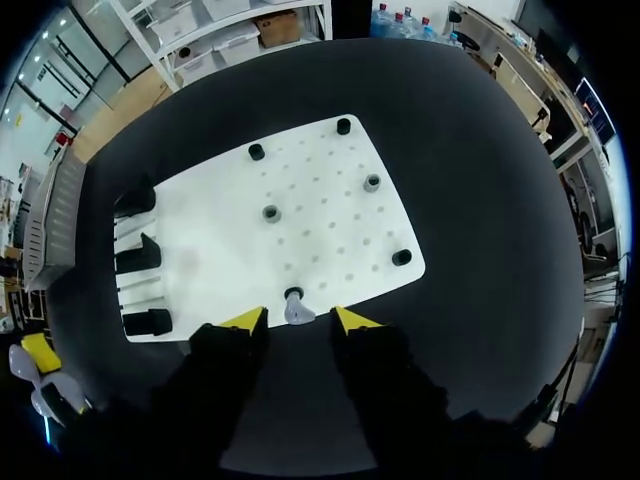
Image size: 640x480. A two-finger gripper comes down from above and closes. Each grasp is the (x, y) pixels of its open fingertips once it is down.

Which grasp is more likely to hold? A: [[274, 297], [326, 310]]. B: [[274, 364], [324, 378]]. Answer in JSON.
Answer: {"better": "A", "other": "misses"}

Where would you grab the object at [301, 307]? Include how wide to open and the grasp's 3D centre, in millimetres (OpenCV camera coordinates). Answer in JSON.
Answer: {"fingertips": [[276, 318], [321, 288]], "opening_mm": 38, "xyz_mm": [-6, 48, 138]}

